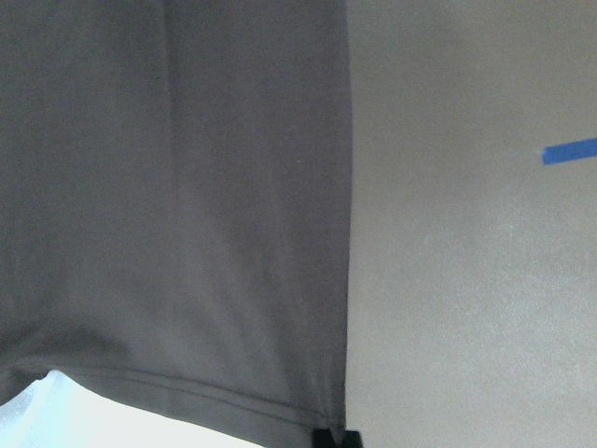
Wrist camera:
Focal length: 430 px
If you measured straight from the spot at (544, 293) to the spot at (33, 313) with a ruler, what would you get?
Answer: ~33.9 cm
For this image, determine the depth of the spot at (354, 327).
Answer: ~28.8 cm
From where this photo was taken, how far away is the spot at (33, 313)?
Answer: ~30.5 cm
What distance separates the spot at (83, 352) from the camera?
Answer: ~29.0 cm
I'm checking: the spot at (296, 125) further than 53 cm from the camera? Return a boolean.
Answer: false
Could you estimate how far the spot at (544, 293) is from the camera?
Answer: ~25.8 cm
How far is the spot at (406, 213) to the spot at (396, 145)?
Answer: ~4.1 cm
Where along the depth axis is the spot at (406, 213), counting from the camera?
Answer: ~26.2 cm
